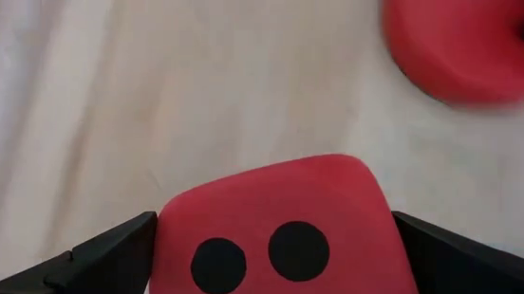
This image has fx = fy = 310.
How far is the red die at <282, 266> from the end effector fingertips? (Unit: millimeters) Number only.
26
